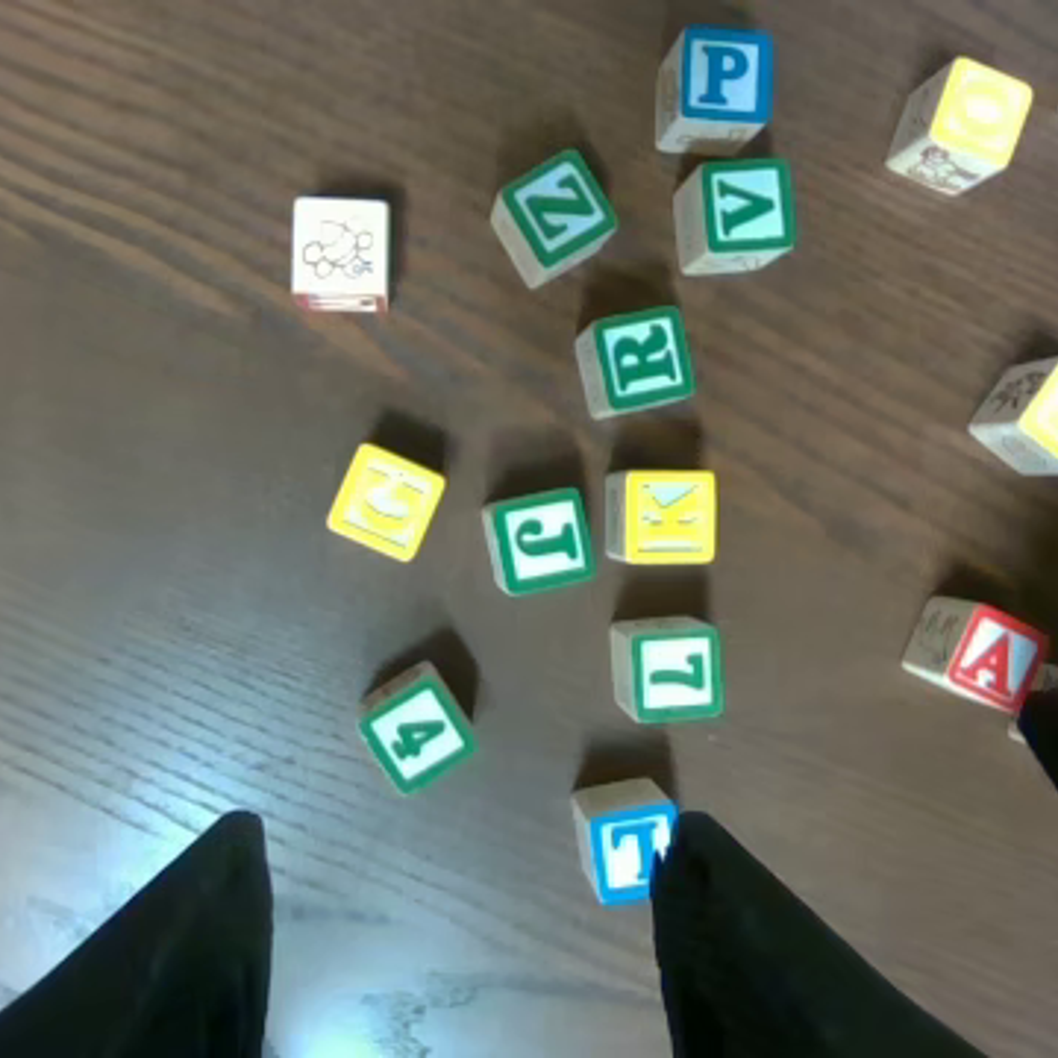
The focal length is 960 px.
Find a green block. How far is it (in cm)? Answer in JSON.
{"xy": [539, 533], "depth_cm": 31.0}
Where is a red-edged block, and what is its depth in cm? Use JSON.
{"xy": [1000, 645], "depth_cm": 32.2}
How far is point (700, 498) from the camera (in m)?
0.31
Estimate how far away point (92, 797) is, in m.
0.33
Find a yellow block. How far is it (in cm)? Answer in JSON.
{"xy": [983, 116], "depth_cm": 31.6}
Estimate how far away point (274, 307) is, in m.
0.33
